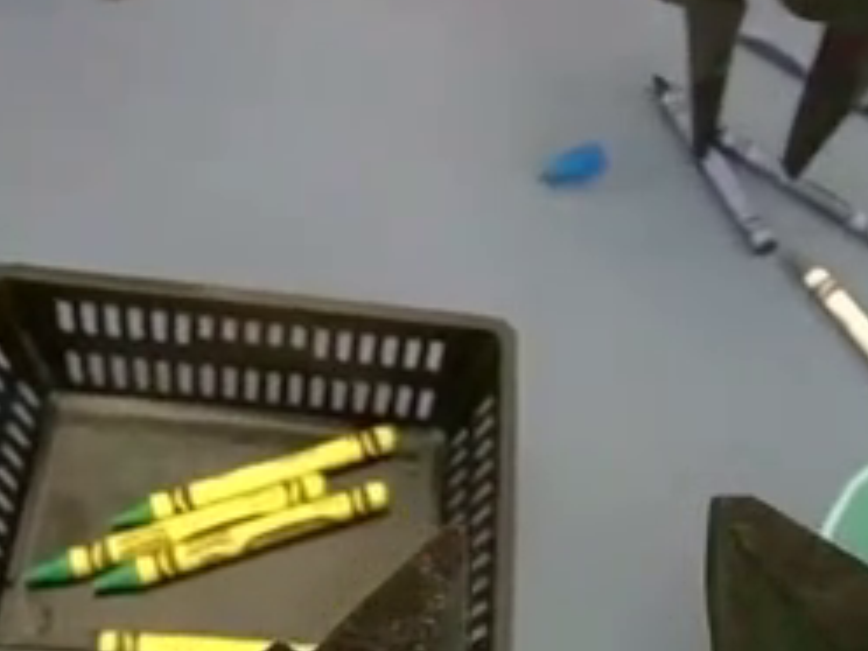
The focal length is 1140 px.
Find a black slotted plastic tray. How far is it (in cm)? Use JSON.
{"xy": [138, 383], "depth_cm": 35.7}
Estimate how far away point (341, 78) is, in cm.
44.6
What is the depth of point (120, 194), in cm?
40.5
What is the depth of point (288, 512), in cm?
34.9
